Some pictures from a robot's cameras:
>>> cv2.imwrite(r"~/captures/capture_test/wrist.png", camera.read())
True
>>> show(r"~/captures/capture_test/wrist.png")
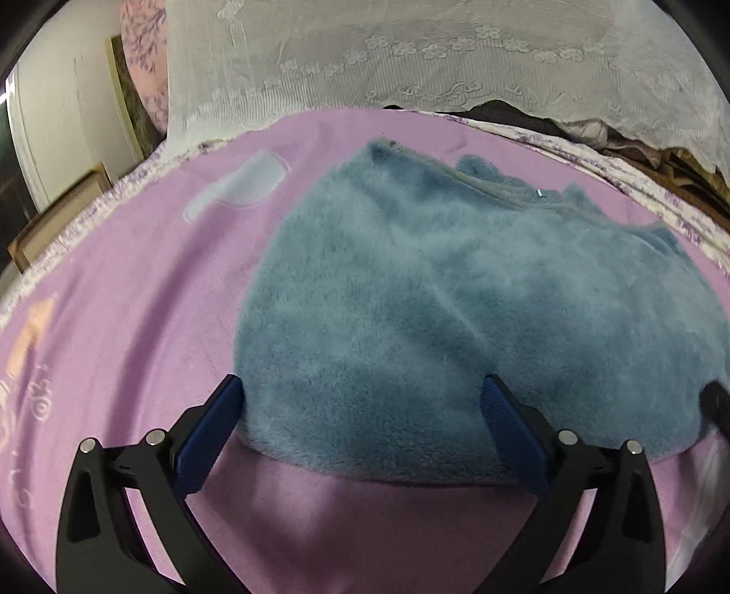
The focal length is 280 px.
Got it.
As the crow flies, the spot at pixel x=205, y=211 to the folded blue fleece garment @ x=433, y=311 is 23 cm.
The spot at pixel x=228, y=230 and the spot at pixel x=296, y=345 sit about 17 cm from each other.
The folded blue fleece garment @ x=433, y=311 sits 11 cm from the camera.
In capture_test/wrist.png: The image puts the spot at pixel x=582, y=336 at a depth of 10 cm.
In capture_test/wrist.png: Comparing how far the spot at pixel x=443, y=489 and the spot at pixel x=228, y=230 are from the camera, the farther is the spot at pixel x=228, y=230.
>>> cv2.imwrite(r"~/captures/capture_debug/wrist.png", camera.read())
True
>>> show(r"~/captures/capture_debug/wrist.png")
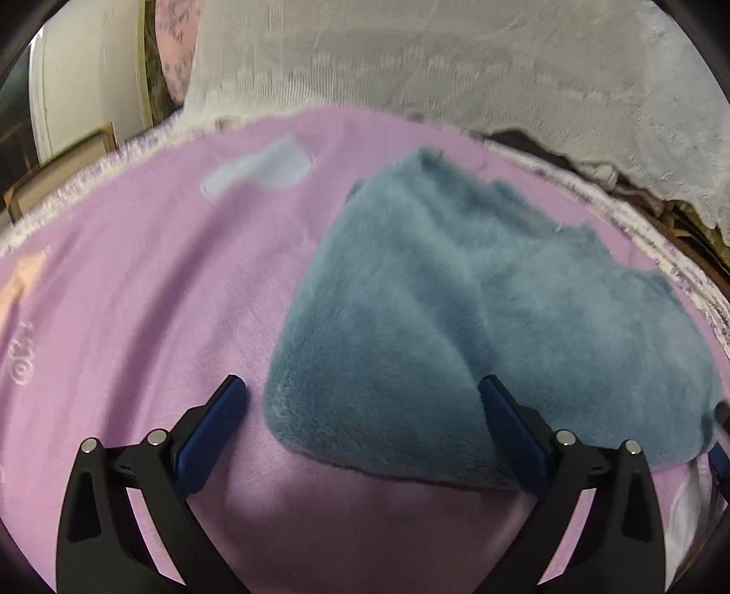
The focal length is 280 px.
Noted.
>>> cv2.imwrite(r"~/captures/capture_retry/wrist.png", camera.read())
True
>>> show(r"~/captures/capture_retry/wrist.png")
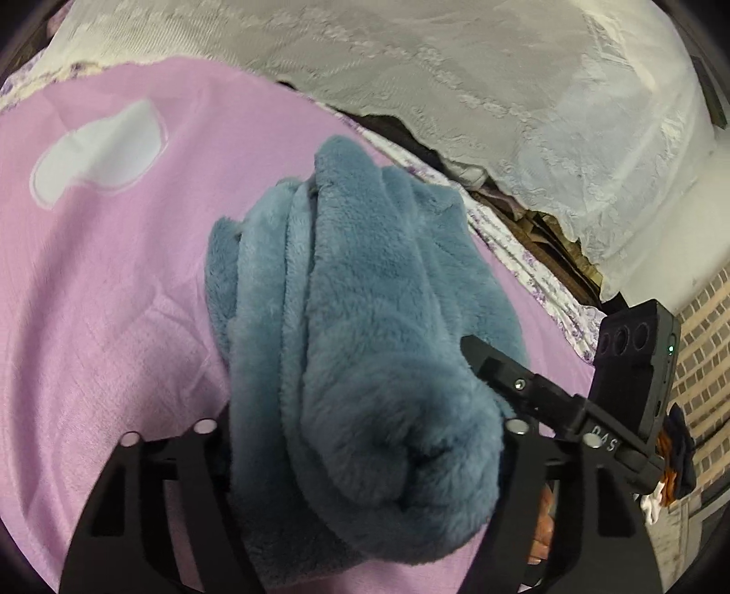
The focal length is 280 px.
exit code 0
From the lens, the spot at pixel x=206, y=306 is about 13 cm away.
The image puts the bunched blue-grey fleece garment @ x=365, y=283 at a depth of 9 cm.
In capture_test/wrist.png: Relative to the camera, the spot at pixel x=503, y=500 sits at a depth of 8 cm.
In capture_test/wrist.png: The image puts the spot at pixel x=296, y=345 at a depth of 11 cm.
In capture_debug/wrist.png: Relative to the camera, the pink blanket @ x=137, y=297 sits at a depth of 15 cm.
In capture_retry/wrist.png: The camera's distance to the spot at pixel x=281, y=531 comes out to 6 cm.
